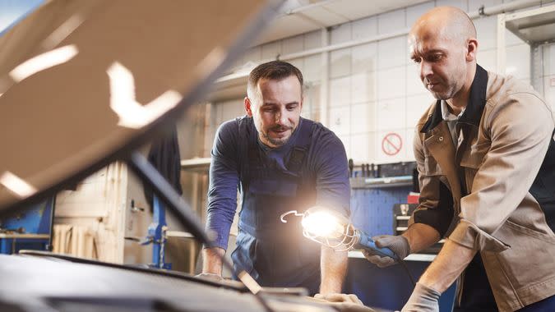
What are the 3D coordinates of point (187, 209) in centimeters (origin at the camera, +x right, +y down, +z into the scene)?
(-6, 4, 38)

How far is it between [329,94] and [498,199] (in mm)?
3724

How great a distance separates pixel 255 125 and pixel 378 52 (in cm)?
309

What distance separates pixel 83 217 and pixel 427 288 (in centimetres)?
547

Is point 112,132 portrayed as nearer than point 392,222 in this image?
Yes

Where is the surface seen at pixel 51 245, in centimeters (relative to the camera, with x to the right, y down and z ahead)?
(-223, 88, 516)

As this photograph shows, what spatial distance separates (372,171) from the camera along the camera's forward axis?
4.04 m

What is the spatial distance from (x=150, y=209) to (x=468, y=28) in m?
4.44

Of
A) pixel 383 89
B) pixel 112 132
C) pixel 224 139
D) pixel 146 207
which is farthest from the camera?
pixel 146 207

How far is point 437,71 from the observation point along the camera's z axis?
130cm

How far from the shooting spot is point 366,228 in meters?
3.93

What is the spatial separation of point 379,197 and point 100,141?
3.73 metres

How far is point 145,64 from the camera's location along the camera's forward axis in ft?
1.03

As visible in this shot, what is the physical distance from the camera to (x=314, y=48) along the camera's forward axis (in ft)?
16.2

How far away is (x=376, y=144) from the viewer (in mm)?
4422

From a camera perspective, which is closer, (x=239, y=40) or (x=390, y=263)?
(x=239, y=40)

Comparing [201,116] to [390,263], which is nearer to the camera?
[390,263]

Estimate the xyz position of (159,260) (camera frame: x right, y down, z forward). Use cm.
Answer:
(-103, 91, 457)

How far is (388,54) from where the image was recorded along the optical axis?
4.44 m

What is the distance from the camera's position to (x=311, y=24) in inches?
188

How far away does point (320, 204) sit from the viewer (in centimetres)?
155

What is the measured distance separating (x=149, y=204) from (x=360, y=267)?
8.23 ft

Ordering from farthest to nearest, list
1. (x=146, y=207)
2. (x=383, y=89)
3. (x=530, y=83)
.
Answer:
1. (x=146, y=207)
2. (x=383, y=89)
3. (x=530, y=83)
